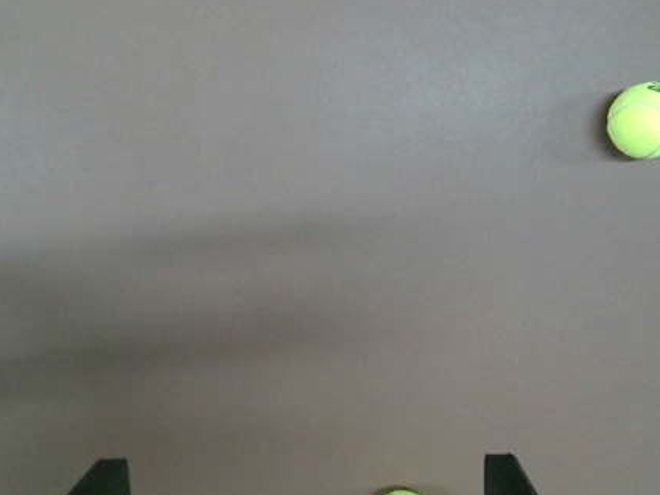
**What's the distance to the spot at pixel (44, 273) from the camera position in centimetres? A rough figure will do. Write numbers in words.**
sixty-two centimetres

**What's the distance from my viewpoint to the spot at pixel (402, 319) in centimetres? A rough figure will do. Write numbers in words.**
sixty centimetres

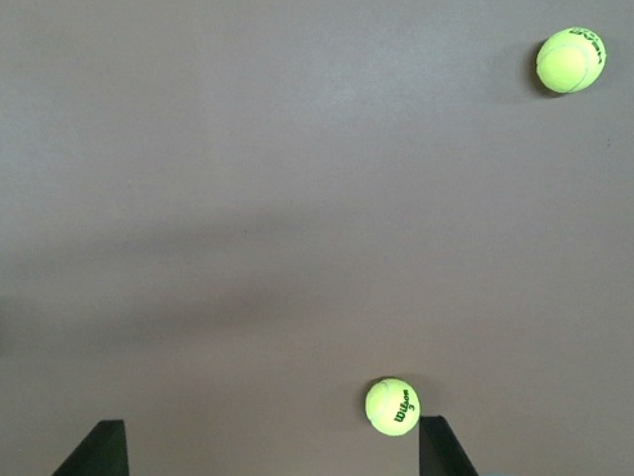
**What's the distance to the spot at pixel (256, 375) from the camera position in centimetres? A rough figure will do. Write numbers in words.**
sixty-six centimetres

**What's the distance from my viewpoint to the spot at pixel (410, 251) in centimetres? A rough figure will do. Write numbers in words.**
sixty-three centimetres

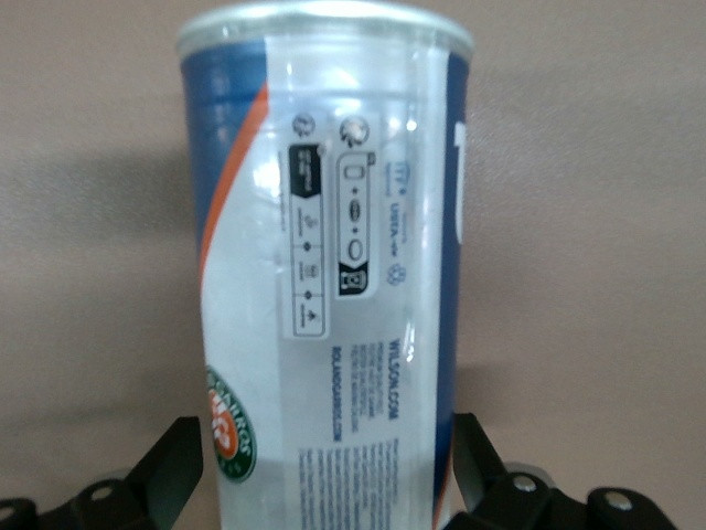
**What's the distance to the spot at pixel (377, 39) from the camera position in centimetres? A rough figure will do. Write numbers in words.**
nine centimetres

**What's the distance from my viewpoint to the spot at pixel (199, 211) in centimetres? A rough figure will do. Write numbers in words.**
eleven centimetres

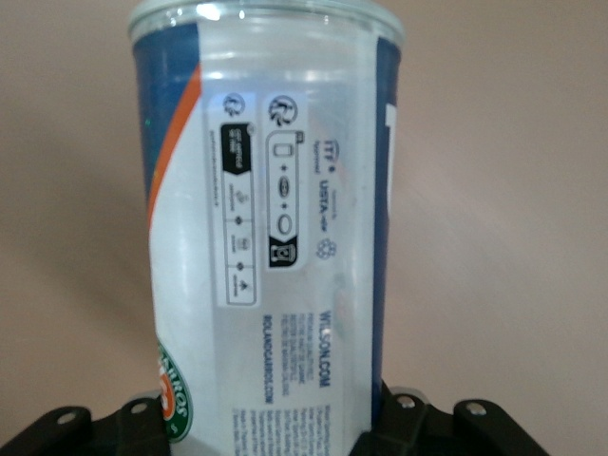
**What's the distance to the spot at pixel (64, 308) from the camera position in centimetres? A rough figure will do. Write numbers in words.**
thirty-four centimetres

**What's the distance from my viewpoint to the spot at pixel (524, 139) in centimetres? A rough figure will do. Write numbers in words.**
twenty-seven centimetres

